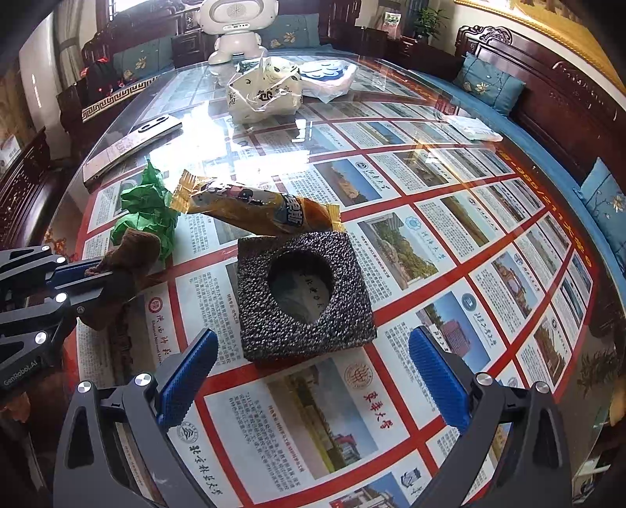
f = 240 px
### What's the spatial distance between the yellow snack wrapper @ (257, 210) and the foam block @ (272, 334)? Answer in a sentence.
Taking depth into account, the yellow snack wrapper @ (257, 210) and the foam block @ (272, 334) are 0.069 m apart.

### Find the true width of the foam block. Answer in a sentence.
To grasp the foam block, the gripper must open about 0.066 m.

